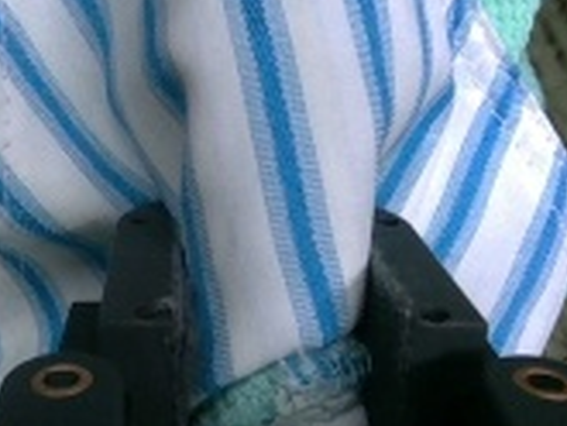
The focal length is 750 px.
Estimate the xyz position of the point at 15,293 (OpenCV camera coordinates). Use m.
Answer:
(-0.039, 0.012, 0.104)

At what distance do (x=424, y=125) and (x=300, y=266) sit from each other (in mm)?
32

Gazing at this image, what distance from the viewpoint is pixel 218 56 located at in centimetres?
8.4

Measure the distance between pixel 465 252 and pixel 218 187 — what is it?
0.118 feet

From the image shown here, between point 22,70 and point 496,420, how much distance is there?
69mm

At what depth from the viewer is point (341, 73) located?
8.7 centimetres

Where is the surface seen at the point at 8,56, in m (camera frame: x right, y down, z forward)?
(-0.035, -0.020, 0.093)

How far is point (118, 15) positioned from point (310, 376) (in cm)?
5.0

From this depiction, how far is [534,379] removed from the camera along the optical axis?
76 mm

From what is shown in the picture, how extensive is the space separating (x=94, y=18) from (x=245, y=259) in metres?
0.04

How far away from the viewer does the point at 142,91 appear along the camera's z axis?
9.3 cm

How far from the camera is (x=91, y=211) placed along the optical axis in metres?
0.10

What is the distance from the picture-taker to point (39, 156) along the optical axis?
0.312 feet

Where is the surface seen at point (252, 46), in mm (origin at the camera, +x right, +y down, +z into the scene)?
(-4, -19, 84)

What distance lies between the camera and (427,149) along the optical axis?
10.5 cm

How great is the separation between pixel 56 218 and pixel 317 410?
0.04 meters

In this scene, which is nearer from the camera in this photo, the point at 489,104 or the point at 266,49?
the point at 266,49

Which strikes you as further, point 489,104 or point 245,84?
point 489,104

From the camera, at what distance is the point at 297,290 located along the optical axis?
0.09 metres

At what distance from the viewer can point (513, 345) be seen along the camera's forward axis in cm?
10.0

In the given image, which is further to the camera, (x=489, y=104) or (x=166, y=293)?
(x=489, y=104)
